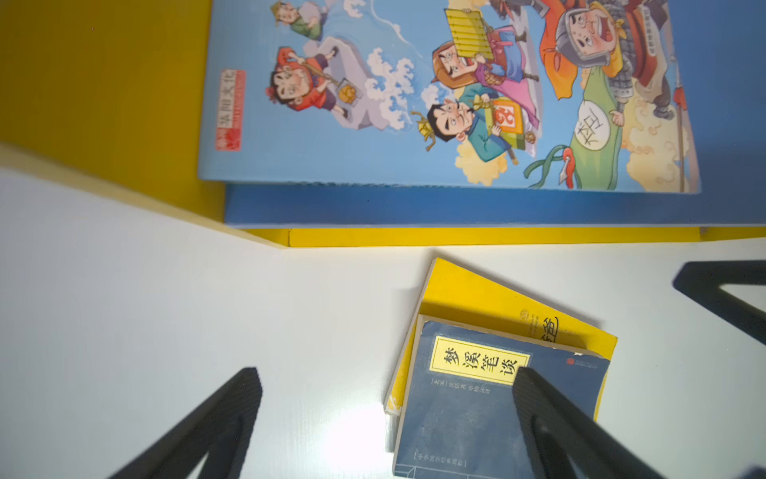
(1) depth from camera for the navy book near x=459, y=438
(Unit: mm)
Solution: 243 millimeters
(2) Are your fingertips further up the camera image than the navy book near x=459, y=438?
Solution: yes
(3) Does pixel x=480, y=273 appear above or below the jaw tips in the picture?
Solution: above
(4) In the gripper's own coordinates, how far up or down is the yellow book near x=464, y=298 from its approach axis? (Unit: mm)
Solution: down by 90 millimeters
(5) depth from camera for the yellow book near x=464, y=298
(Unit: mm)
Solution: 269 millimeters
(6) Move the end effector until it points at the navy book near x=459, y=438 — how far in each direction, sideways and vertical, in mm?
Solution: right by 68 millimeters and down by 179 millimeters
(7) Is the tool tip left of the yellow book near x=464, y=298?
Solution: yes
